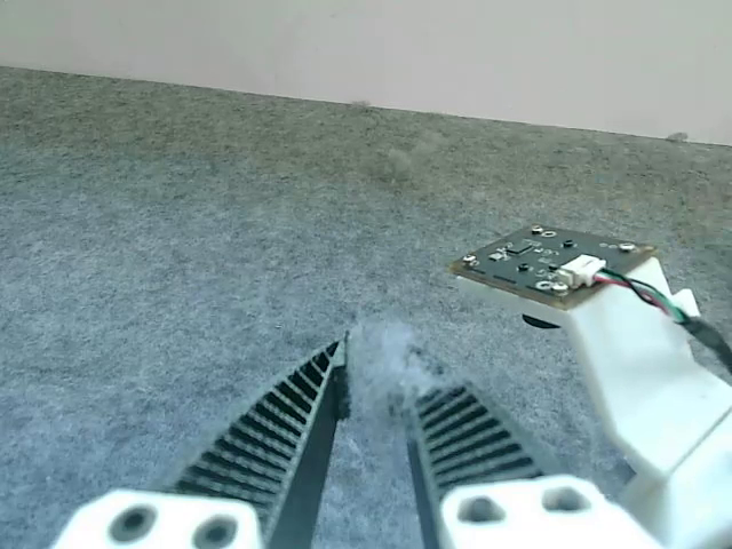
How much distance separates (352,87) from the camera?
43.2 cm

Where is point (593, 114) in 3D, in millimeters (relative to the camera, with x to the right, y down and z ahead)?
(188, -129, 427)

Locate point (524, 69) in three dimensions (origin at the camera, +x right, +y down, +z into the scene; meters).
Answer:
(0.125, -0.159, 0.408)

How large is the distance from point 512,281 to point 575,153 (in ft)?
1.050

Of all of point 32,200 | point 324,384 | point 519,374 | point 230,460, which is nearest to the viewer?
point 230,460

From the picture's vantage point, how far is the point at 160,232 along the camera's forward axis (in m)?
0.307

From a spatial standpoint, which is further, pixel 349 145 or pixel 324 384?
pixel 349 145

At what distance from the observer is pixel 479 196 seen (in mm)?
356

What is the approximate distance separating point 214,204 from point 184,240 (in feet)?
0.124

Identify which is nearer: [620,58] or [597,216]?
[597,216]

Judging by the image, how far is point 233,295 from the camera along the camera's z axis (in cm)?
27.4

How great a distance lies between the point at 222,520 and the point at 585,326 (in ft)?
0.267

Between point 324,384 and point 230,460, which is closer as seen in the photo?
point 230,460

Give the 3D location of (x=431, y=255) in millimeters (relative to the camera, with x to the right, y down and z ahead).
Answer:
(40, -10, 308)

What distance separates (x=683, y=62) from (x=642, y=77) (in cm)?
2.9

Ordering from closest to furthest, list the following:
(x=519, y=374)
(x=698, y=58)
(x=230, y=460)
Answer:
(x=230, y=460) < (x=519, y=374) < (x=698, y=58)

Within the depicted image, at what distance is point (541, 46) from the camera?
1.299 feet

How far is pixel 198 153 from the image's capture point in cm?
37.1

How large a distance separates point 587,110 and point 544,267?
1.155ft

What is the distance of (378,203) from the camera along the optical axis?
343 millimetres

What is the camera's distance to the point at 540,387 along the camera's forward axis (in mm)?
245

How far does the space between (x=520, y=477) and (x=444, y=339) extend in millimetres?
178

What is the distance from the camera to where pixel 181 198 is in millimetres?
333
